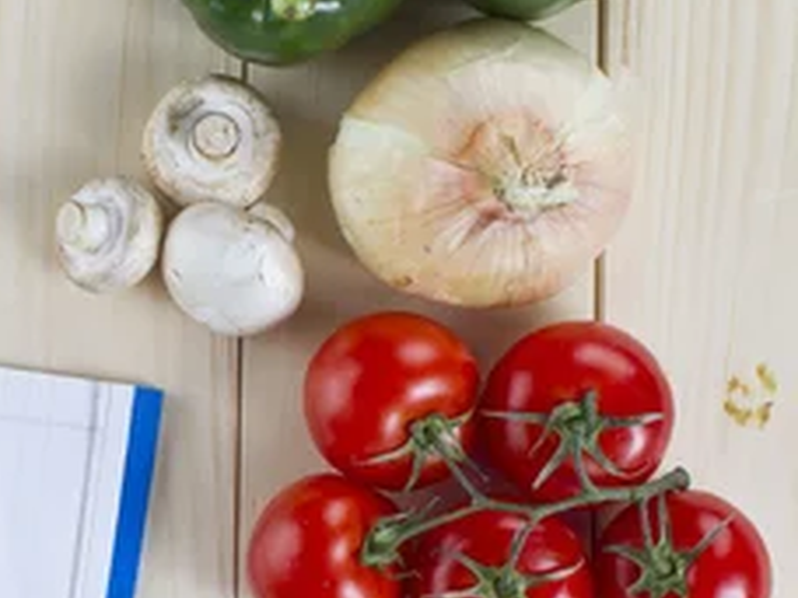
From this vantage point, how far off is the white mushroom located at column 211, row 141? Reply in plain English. Roughly 110.9 cm.
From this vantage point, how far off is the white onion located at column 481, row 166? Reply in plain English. Roughly 107.9 cm.
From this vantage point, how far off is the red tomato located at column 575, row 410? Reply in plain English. Roughly 107.5 cm.
